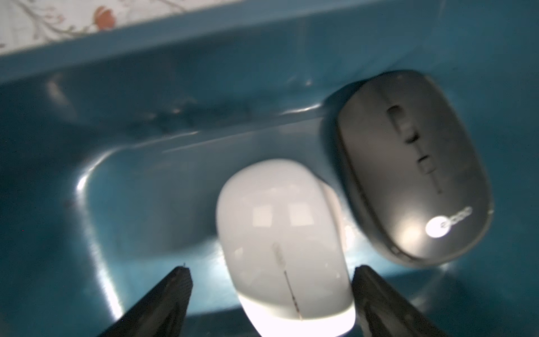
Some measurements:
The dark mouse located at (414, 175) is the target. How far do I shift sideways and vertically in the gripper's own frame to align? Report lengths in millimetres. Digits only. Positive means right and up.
[66, 47]
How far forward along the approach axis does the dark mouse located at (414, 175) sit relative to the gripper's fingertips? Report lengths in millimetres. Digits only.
12
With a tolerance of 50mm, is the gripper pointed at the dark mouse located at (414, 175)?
no
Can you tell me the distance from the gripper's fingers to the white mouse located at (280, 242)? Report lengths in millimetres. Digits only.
25
